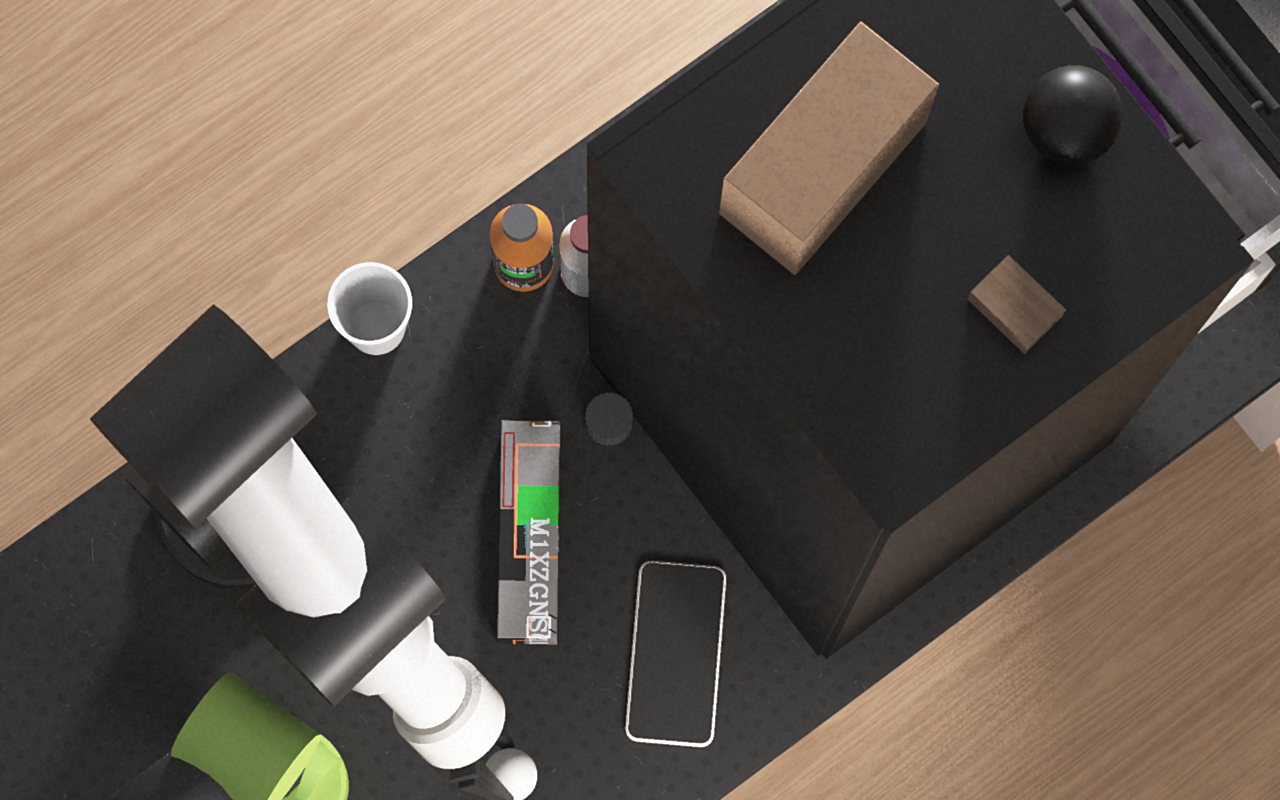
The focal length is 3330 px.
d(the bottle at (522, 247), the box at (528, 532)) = 0.24 meters
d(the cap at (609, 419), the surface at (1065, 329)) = 0.69 meters
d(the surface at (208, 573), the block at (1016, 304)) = 0.88 meters
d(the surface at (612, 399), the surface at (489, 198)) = 0.99 meters
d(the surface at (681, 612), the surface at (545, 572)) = 0.12 meters
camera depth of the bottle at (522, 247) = 2.79 meters
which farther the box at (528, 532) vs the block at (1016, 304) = The box
